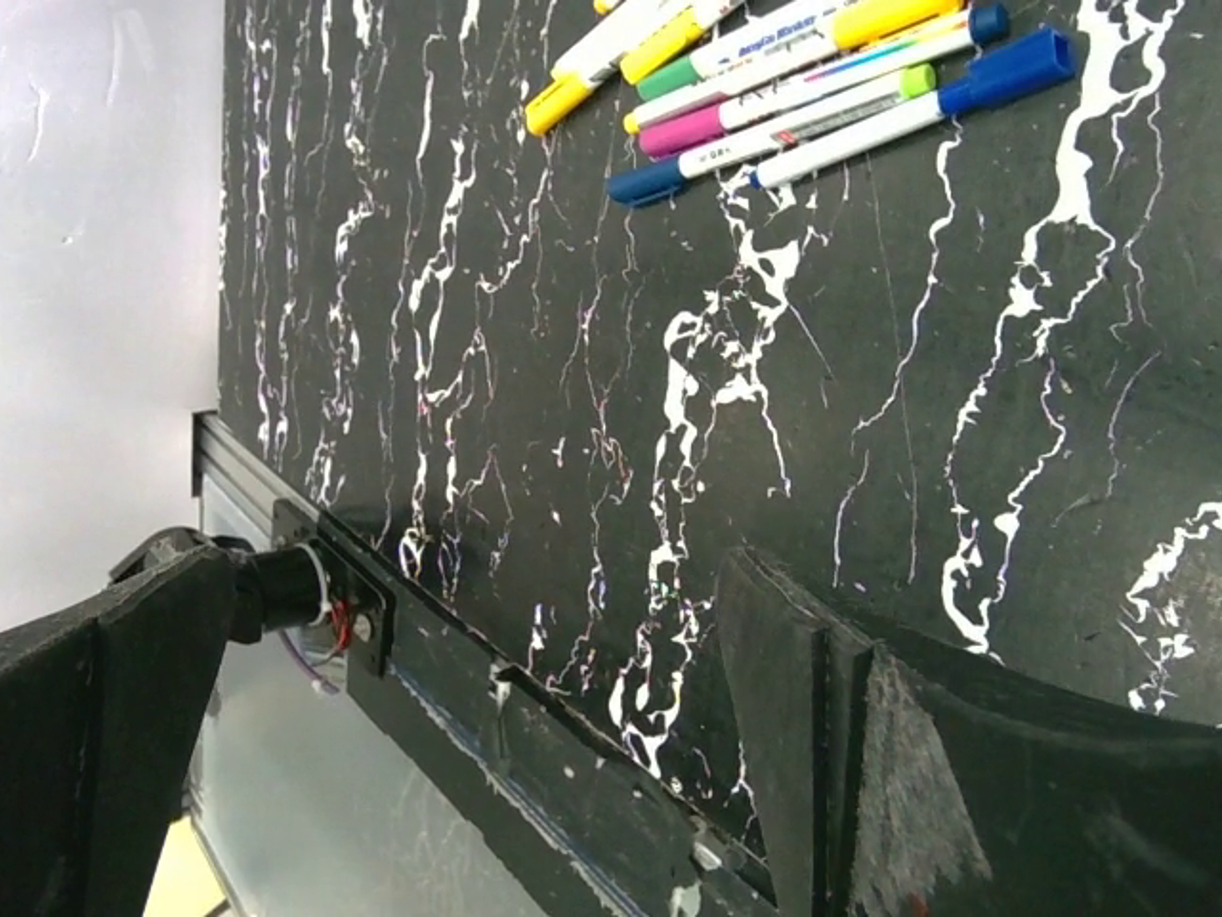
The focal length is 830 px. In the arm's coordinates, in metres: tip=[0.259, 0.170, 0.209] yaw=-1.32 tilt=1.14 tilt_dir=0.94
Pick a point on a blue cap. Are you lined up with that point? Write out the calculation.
Blue cap: pixel (1020, 67)
Spot straight below the gripper: (968, 482)
Gap right in the image: about 0.015 m
Gap up in the image: about 0.122 m
Image right, in the arm's axes = (cos(yaw), sin(yaw)) = (cos(-1.32), sin(-1.32)) = (0.248, -0.969)
Image up, in the arm's axes = (-sin(yaw), cos(yaw)) = (0.969, 0.248)
Move = gap right * image right + gap up * image up = 0.015 * (0.248, -0.969) + 0.122 * (0.969, 0.248) = (0.122, 0.016) m
Target = tip + move = (0.259, 0.170) + (0.122, 0.016) = (0.381, 0.186) m
Distance to move = sqrt(0.122^2 + 0.016^2) = 0.123 m
Lined up (within 0.02 m)? 0.123 >= 0.02, so no
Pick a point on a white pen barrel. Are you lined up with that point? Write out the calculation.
White pen barrel: pixel (919, 113)
Spot straight below the gripper: (968, 482)
Gap right in the image: about -0.015 m
Gap up in the image: about 0.117 m
Image right, in the arm's axes = (cos(yaw), sin(yaw)) = (cos(-1.32), sin(-1.32)) = (0.248, -0.969)
Image up, in the arm's axes = (-sin(yaw), cos(yaw)) = (0.969, 0.248)
Move = gap right * image right + gap up * image up = -0.015 * (0.248, -0.969) + 0.117 * (0.969, 0.248) = (0.110, 0.044) m
Target = tip + move = (0.259, 0.170) + (0.110, 0.044) = (0.369, 0.214) m
Distance to move = sqrt(0.110^2 + 0.044^2) = 0.118 m
Lined up (within 0.02 m)? 0.118 >= 0.02, so no
